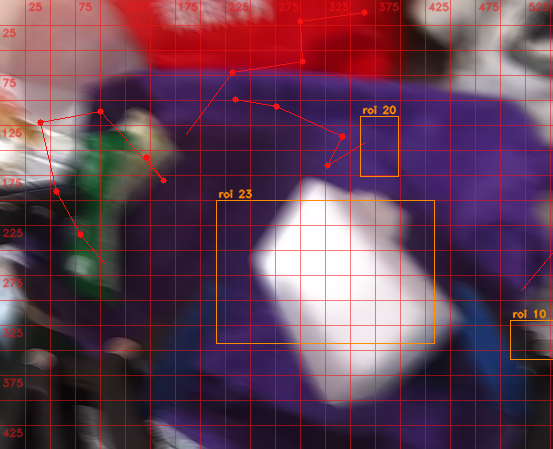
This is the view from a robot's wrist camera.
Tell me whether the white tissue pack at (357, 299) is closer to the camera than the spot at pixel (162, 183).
yes
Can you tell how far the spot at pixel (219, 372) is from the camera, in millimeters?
around 161 mm
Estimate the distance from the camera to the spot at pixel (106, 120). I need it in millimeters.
around 261 mm
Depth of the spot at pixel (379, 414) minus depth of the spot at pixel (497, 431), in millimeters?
around 40 mm
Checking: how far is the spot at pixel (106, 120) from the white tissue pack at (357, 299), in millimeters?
around 269 mm
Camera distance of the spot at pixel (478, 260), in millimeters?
around 124 mm
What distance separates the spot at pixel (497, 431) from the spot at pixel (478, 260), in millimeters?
around 76 mm
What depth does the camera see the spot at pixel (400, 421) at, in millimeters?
around 118 mm
